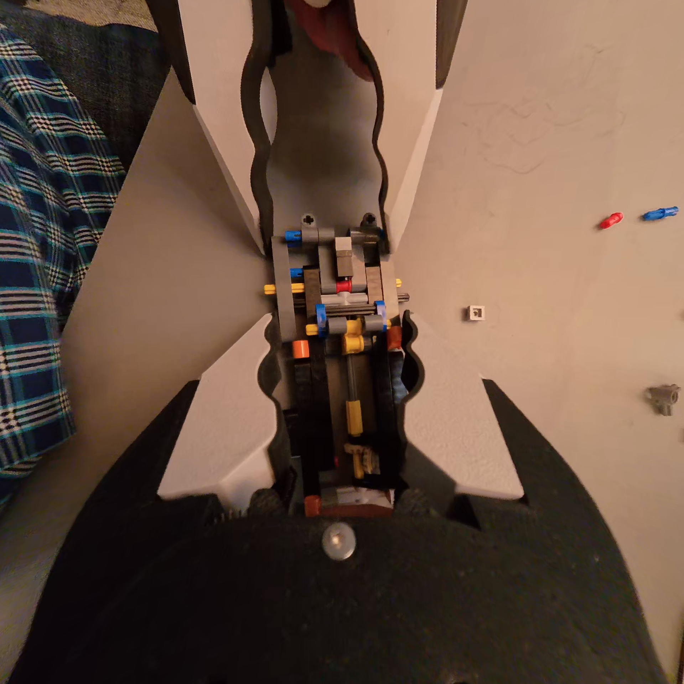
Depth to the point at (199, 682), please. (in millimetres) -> around 36 mm
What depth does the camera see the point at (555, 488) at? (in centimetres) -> around 6.1 cm
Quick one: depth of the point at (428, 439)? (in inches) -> around 2.8 in
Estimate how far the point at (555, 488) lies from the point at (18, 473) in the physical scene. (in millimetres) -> around 189 mm
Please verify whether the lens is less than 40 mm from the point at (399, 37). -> no
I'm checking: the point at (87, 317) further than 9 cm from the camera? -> yes
